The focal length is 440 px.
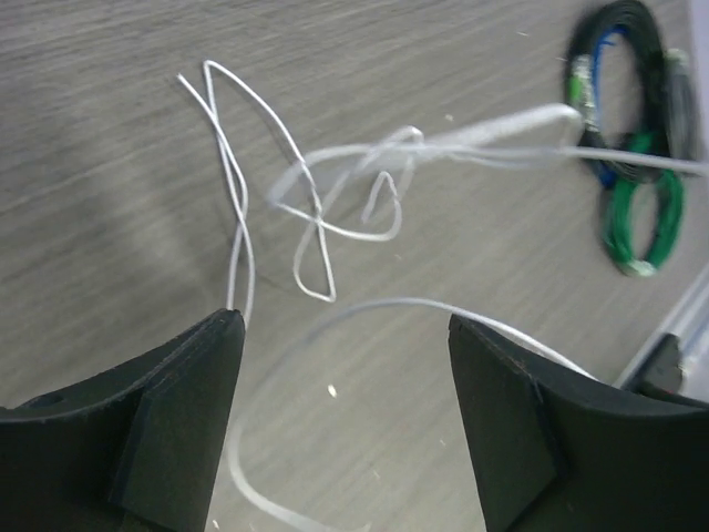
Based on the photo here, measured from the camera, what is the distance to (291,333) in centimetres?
21.4

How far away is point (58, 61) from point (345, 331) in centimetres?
16.6

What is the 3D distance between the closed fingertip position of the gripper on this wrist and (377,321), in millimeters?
95

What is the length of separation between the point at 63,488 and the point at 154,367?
0.117 ft

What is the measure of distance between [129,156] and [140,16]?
5.5cm

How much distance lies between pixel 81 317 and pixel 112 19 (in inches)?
4.45

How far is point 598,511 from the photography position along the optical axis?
6.6cm

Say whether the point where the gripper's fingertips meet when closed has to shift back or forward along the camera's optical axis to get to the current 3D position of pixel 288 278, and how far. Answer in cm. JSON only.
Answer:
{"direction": "forward", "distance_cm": 6.1}

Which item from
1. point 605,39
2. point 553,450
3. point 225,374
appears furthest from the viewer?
point 605,39

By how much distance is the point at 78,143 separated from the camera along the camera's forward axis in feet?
0.521

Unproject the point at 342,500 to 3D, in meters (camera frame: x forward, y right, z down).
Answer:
(0.237, -0.007, 0.127)

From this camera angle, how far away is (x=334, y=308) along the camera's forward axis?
226 millimetres

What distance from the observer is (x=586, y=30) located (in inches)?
12.87

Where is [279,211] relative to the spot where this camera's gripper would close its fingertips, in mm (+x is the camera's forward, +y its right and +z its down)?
(56, -32, -45)

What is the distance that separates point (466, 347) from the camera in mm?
128

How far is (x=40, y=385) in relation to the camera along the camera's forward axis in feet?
0.514

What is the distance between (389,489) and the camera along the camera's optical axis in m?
0.256

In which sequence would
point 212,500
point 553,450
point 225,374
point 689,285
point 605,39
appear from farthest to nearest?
point 689,285
point 605,39
point 212,500
point 225,374
point 553,450

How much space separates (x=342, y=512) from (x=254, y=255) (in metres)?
0.150

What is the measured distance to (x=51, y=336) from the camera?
15.8cm

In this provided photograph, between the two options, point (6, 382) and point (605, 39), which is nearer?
point (6, 382)

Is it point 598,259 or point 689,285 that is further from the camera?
point 689,285

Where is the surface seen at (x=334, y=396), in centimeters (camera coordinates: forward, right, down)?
(23.0, -1.1, 6.8)

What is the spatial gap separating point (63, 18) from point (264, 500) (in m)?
0.219

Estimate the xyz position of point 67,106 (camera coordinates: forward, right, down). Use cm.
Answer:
(15.6, -10.5, -5.9)

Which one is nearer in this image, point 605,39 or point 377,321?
point 377,321

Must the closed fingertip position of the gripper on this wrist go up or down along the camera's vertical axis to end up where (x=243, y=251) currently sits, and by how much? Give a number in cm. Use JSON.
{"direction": "up", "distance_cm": 2.6}
